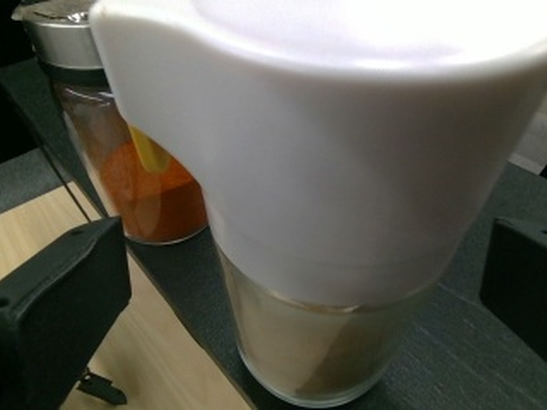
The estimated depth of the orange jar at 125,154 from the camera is 16 centimetres.
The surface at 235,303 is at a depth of 11 centimetres.
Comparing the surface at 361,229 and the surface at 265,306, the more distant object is the surface at 265,306.
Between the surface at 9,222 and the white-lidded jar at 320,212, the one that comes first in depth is the white-lidded jar at 320,212.
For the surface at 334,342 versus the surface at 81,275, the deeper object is the surface at 334,342.
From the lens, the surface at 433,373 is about 16 centimetres away.
